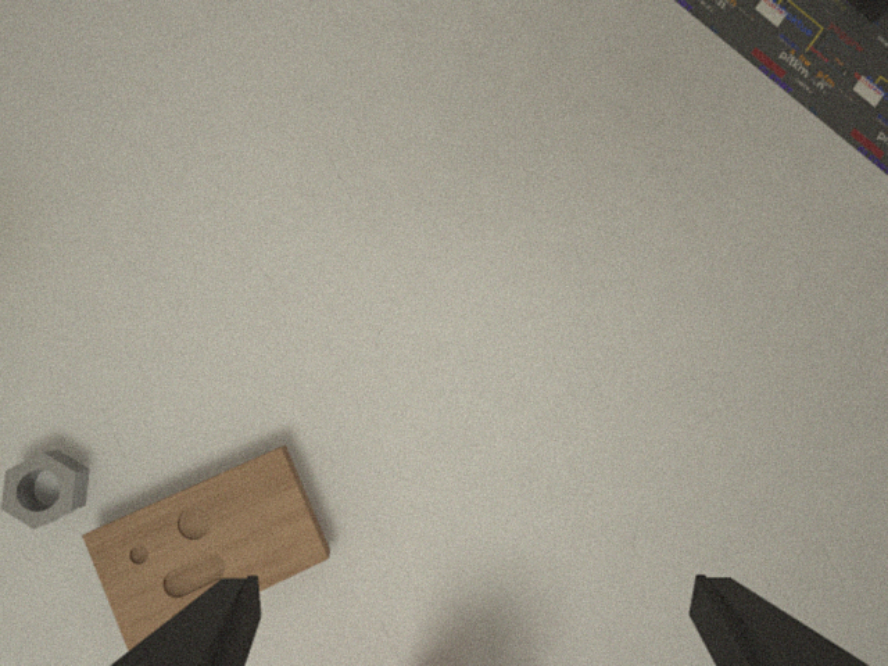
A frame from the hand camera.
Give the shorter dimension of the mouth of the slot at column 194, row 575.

1.4 cm

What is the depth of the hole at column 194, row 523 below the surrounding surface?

0.4 cm

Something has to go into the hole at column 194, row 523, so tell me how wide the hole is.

1.6 cm

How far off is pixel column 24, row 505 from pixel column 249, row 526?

10.9 cm

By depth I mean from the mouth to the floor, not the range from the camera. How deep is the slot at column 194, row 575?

0.4 cm

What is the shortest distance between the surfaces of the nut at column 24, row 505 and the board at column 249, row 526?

1.3 cm

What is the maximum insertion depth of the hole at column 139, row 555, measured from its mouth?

0.4 cm

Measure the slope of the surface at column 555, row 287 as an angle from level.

0°

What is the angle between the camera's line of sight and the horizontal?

80°

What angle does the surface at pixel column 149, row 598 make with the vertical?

90°

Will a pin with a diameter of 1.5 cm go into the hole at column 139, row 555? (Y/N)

N

